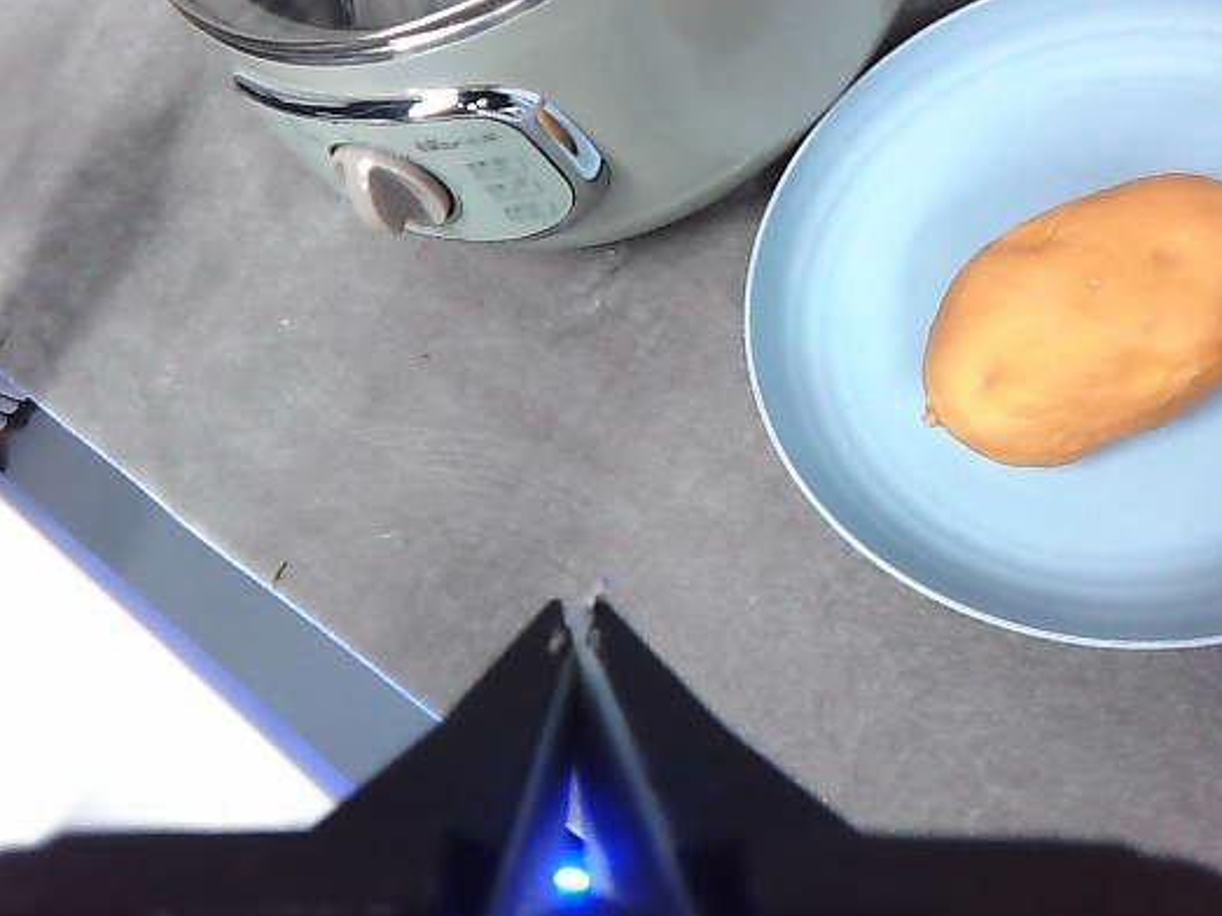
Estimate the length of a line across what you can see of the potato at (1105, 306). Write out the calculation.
Physical span: about 6.1 cm
Endpoints: (1062, 203), (1155, 425)
Span in pixels = sqrt((1155 - 1062)^2 + (425 - 203)^2) = 241 px
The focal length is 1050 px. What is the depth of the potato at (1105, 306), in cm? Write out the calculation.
Distance = focal length * physical span / span in pixels = 1050 * 6.1 / 241 = 26.6 cm
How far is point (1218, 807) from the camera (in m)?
0.27
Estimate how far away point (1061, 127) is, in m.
0.33
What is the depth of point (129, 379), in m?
0.47
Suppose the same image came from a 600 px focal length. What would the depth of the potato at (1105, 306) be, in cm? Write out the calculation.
Distance = focal length * physical span / span in pixels = 600 * 6.1 / 241 = 15.2 cm
